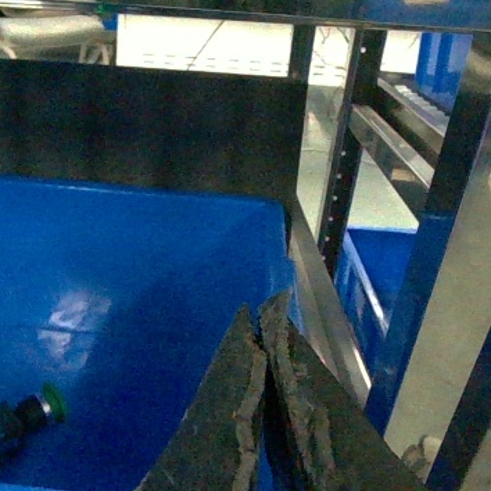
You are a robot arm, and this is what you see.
Determine the displacement, expressed in the gripper frame, that brings the fingertips to the green button at column 14, row 422. Report lengths in inches. Head 6.5 in left, 12.3 in down and 8.2 in forward.
